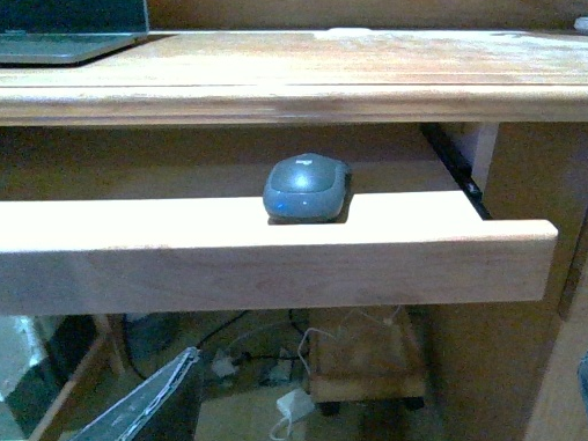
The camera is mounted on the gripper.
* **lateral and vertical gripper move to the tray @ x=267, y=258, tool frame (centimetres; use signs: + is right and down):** [-5.2, 5.2]
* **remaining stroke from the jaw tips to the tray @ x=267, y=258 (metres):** 0.140
